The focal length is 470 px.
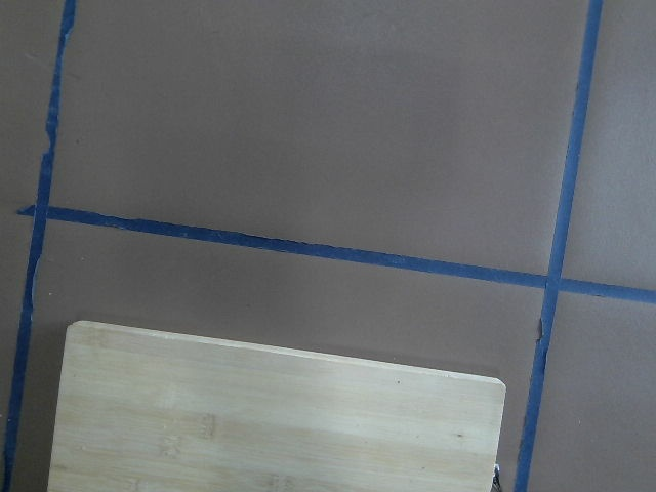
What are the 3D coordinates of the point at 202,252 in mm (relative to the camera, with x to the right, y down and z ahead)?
(-99, 6, 370)

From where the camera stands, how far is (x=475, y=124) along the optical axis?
369 millimetres

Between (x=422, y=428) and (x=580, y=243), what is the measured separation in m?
0.189

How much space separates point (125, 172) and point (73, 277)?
9.1 cm

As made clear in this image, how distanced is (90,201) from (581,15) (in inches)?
16.13

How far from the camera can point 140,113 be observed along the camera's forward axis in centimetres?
36.9

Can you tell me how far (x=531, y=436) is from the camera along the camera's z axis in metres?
0.372

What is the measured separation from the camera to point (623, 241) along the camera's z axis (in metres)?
0.370

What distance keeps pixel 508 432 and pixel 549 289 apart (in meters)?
0.116

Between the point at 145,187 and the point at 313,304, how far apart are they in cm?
16.0

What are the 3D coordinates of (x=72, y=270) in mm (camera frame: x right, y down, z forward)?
(-201, 20, 370)

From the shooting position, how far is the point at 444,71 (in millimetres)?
369

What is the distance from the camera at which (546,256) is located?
1.215ft

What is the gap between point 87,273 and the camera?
370mm

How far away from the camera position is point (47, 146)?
369 millimetres

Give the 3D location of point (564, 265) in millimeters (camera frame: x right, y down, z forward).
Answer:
(184, 17, 370)

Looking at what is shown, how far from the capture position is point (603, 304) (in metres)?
0.371

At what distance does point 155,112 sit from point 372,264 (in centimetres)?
20.7
